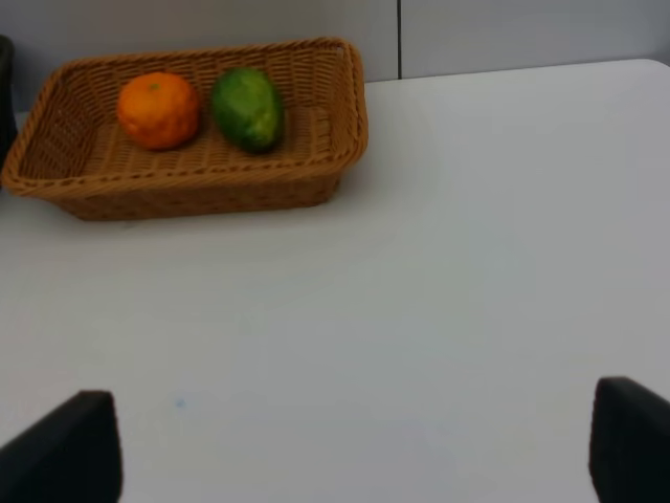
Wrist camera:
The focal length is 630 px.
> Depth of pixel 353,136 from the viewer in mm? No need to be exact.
487
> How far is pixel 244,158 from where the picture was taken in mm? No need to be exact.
589
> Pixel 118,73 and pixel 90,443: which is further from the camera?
pixel 118,73
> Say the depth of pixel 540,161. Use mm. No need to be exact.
554
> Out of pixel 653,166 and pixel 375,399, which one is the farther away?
pixel 653,166
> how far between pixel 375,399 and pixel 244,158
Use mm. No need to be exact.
283
